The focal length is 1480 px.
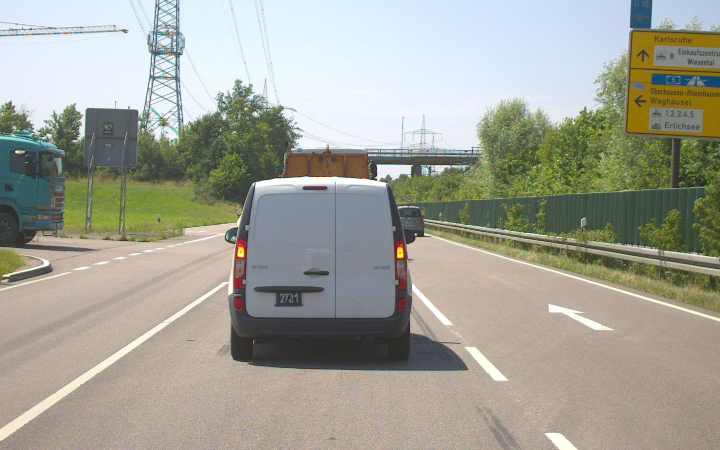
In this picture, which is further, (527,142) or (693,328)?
(527,142)

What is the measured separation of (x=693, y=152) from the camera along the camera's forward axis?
131 feet

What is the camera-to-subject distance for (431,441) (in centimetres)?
960

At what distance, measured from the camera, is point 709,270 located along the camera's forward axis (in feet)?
84.1

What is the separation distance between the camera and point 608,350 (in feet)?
52.4

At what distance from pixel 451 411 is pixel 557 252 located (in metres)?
32.1

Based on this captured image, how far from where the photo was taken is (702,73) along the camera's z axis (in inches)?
1373

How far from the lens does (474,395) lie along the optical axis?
11913mm

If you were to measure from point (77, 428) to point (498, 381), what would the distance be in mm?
4165

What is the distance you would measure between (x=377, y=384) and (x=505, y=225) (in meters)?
50.2

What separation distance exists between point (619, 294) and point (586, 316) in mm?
5687

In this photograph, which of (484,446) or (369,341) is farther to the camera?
(369,341)

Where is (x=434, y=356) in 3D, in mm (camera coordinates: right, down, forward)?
(768, 1335, 15159)

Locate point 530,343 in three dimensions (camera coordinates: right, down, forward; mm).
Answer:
(1913, 1317, 16560)

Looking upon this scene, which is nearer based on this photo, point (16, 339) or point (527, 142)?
point (16, 339)

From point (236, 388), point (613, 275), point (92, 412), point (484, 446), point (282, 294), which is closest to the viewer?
point (484, 446)

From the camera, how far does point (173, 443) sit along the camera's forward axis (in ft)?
30.7

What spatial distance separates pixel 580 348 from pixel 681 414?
16.6 ft

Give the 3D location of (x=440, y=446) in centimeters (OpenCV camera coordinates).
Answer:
(51, 139, 934)

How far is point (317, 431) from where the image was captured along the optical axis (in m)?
9.92

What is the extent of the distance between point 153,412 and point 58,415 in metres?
0.69

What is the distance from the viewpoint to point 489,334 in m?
17.7

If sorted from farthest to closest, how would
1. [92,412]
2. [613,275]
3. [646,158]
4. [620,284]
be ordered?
1. [646,158]
2. [613,275]
3. [620,284]
4. [92,412]
